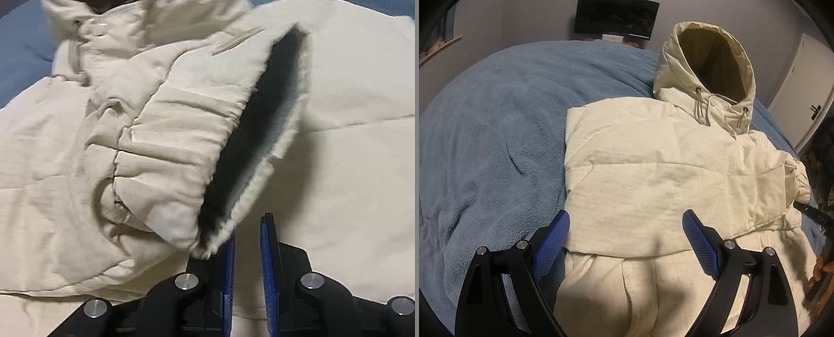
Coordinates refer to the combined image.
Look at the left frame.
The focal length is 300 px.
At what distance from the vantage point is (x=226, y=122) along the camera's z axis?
9.3 centimetres

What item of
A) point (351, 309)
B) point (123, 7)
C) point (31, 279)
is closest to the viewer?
point (351, 309)

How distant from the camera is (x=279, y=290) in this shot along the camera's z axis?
75mm

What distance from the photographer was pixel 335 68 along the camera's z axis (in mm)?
189

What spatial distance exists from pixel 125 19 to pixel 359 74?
244 mm

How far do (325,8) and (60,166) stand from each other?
10.83 inches

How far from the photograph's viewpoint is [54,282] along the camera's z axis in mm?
175

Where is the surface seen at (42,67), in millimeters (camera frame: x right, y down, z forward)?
(-281, -160, 417)

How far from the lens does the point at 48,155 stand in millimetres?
219

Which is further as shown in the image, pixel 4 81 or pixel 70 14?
pixel 4 81

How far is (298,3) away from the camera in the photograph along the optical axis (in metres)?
0.250

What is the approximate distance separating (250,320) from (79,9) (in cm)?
36.0

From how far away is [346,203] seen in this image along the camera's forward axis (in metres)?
0.149

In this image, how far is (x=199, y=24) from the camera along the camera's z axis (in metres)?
0.265

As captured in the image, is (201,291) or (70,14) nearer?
(201,291)

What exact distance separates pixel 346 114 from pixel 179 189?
12.8 centimetres

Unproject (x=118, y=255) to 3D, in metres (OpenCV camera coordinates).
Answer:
(-0.039, 0.038, 0.120)
